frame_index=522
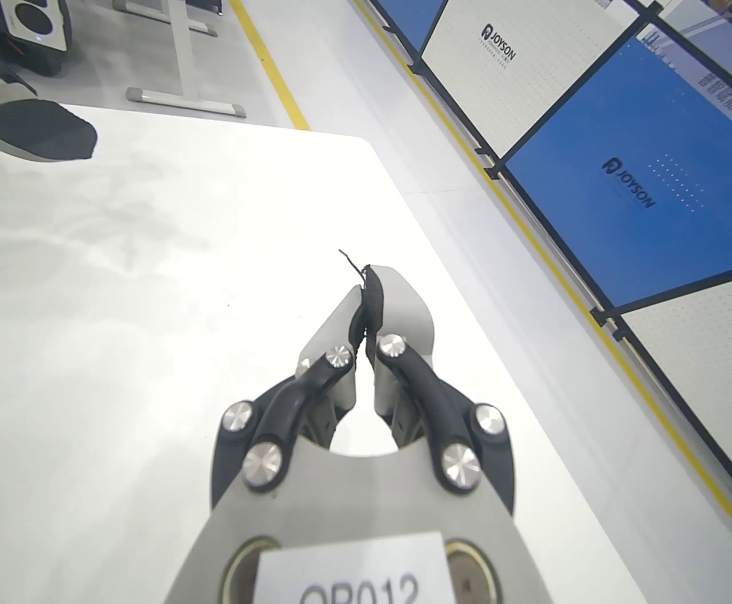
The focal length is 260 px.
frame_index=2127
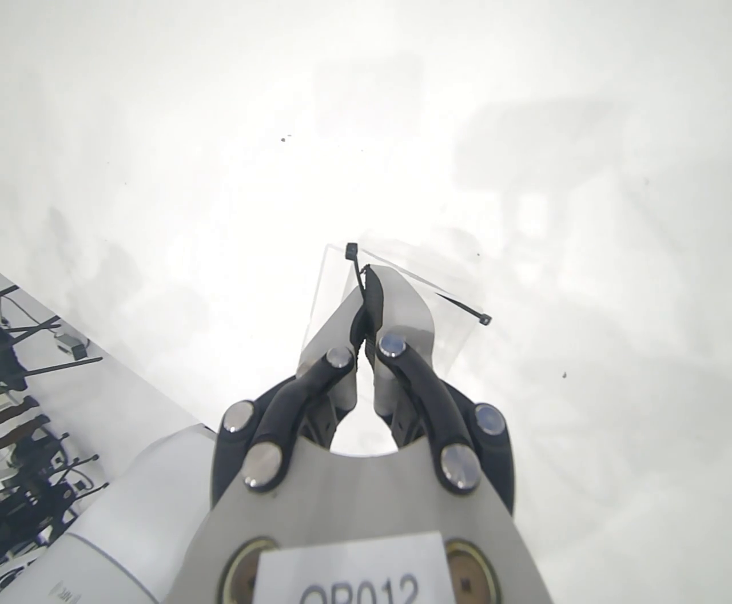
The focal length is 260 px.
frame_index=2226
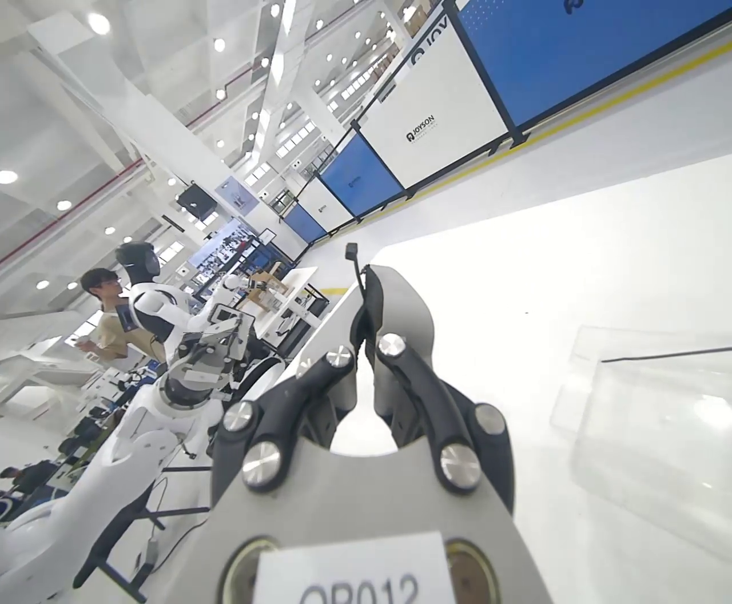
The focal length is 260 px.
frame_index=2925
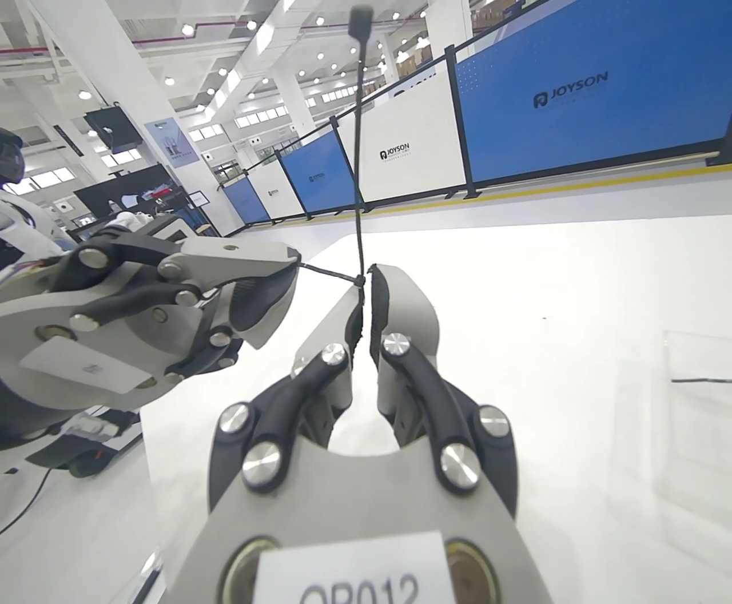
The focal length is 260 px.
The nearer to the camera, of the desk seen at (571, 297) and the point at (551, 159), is the desk seen at (571, 297).
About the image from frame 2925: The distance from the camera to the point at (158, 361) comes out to 12.5 cm.
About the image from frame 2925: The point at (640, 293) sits 25.6 cm from the camera.
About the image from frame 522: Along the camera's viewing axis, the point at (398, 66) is 203.3 cm out.
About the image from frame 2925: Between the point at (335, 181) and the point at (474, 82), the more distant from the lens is the point at (335, 181).
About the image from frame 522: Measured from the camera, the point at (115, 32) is 110.2 cm away.
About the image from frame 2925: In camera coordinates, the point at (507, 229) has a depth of 43.6 cm.
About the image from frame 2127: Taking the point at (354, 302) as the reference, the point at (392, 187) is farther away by 4.7 cm.
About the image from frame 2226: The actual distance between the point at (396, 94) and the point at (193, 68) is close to 374.3 cm.
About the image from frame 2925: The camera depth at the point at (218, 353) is 12.7 cm.
